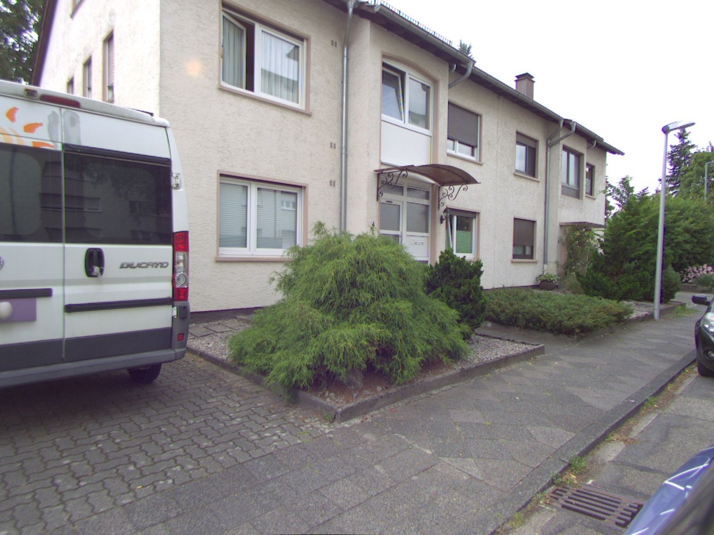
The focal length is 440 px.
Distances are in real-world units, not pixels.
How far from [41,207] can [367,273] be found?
2883mm

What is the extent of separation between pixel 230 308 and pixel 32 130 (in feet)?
15.3

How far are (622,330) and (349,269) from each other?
7070 millimetres

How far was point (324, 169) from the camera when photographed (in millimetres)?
8826

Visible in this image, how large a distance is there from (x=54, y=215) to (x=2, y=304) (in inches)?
27.5

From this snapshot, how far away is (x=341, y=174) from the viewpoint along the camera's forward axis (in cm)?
915

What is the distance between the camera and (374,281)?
4518 millimetres

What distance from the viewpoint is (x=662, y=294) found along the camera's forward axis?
13779 millimetres

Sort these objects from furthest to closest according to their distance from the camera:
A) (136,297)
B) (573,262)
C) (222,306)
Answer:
(573,262)
(222,306)
(136,297)

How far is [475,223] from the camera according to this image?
13.4 metres

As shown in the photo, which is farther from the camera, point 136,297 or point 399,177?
point 399,177

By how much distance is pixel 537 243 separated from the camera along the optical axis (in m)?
16.2

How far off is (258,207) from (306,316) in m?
4.31

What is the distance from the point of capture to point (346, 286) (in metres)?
4.49

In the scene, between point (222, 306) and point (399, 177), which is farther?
point (399, 177)

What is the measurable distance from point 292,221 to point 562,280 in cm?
1186

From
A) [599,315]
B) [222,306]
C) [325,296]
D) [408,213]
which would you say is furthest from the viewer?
[408,213]

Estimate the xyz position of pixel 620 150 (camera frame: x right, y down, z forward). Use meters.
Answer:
(11.95, -5.16, 21.11)

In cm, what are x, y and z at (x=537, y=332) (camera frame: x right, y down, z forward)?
(319, 111, 818)

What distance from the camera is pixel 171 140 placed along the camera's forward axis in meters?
3.77

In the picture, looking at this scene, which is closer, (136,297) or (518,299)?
(136,297)

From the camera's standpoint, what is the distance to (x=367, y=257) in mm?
4655

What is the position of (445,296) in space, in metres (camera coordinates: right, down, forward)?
(1.21, 0.39, 6.26)
